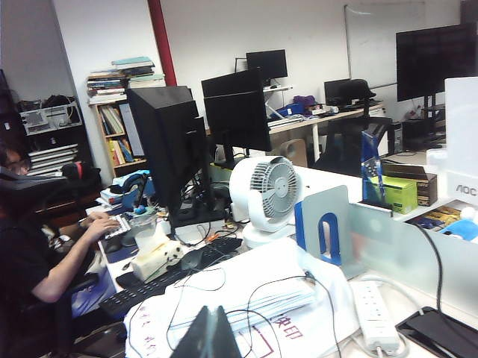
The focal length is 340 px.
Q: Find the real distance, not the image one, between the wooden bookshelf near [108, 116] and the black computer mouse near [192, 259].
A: 219.8 cm
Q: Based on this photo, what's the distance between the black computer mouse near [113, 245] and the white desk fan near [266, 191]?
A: 69.9 cm
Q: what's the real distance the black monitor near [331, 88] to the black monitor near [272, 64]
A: 96.1 cm
